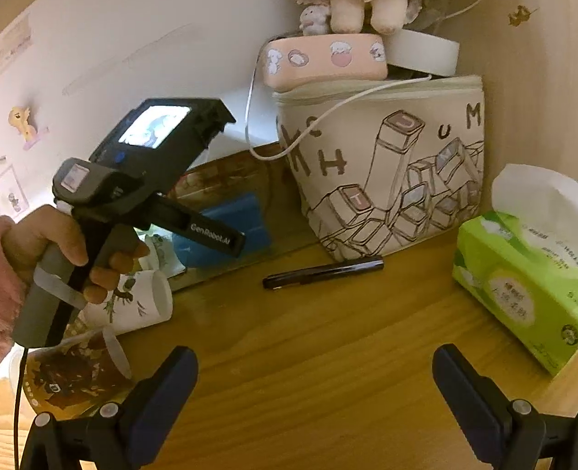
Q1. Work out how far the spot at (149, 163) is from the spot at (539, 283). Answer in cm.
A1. 26

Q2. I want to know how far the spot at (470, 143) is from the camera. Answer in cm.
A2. 22

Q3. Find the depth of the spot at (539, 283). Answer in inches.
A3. 5

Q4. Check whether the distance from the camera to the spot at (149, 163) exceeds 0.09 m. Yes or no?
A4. yes

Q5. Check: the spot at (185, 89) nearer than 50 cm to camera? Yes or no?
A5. yes

